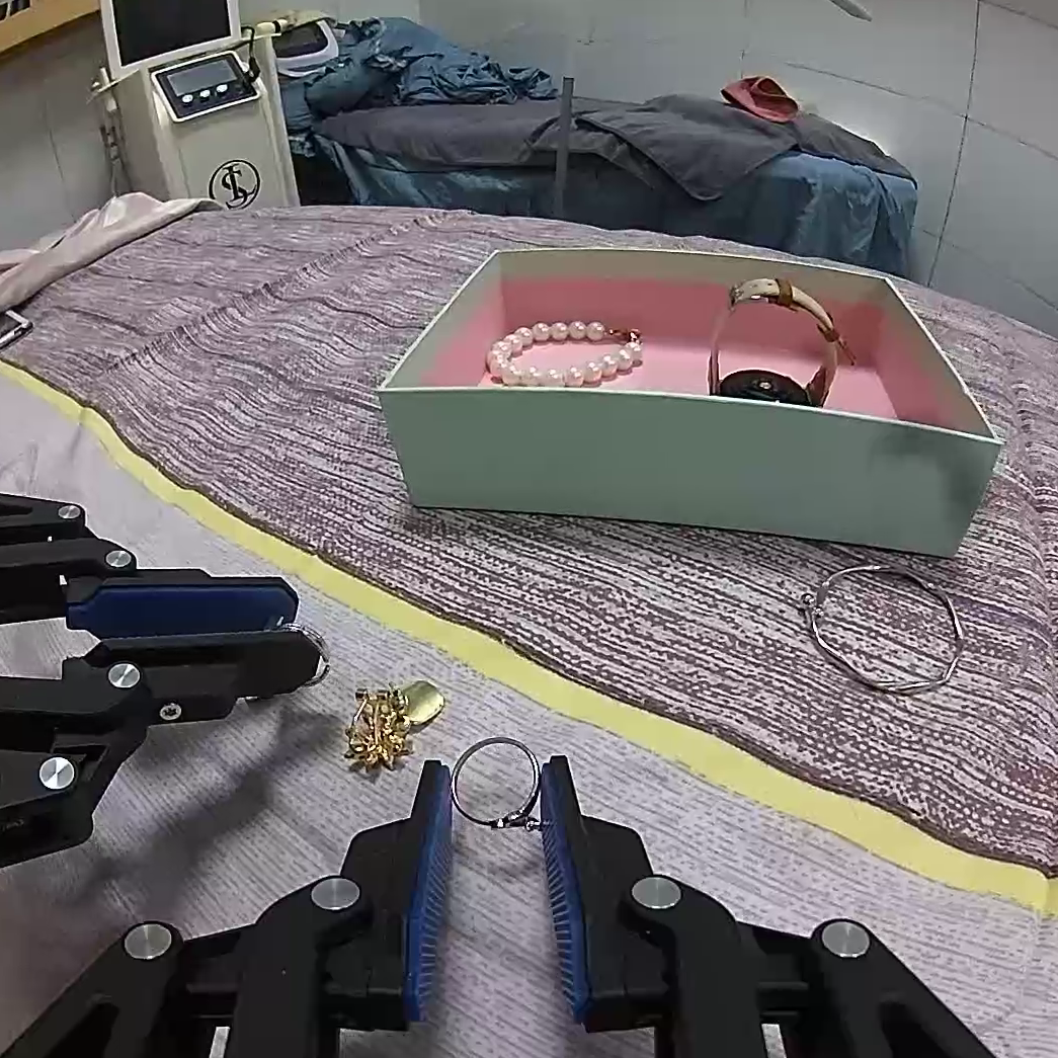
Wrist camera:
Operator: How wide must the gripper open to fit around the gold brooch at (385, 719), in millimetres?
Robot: Approx. 23 millimetres
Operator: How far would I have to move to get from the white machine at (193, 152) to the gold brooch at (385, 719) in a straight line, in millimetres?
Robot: Approx. 1530 millimetres
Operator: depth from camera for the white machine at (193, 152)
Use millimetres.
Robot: Approx. 994 millimetres
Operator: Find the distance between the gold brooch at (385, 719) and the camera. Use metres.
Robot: Approx. 0.156 metres
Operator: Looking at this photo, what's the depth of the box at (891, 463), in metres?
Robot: Approx. 0.154 metres
